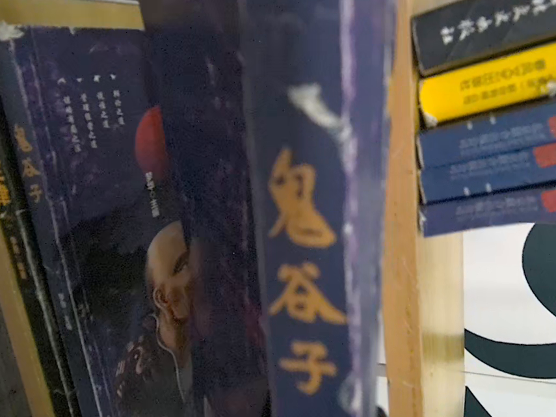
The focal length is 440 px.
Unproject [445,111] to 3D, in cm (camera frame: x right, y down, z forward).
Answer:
(4.3, -2.4, 10.7)

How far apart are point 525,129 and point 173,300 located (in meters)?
0.199

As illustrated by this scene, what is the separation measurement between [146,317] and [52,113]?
10.1 centimetres

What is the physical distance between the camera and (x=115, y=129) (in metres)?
0.208

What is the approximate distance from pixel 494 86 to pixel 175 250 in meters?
0.187

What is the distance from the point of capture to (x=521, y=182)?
10.1cm

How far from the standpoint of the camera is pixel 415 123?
0.108 m

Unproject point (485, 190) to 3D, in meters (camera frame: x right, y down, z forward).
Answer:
(0.053, -0.004, 0.106)

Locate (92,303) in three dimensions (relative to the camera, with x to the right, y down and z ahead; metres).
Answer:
(-0.077, 0.037, 0.205)

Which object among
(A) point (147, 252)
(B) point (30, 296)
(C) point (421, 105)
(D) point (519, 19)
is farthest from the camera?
(A) point (147, 252)

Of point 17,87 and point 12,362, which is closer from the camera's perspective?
point 17,87

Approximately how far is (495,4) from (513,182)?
0.132 ft

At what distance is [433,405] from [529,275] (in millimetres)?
293

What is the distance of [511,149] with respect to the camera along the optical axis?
0.099 metres

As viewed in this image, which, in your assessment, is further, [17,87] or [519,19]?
[17,87]

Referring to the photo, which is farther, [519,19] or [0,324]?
[0,324]

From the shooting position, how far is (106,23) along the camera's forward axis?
0.233 meters

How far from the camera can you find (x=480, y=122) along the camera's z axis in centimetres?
10.0

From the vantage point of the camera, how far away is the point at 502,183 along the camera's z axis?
0.338 feet

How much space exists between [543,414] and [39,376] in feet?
1.422

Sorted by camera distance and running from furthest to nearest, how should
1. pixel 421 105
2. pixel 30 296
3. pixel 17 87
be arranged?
pixel 30 296 → pixel 17 87 → pixel 421 105

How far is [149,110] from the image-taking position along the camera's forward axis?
223 mm

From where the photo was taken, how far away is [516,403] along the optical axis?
422 mm
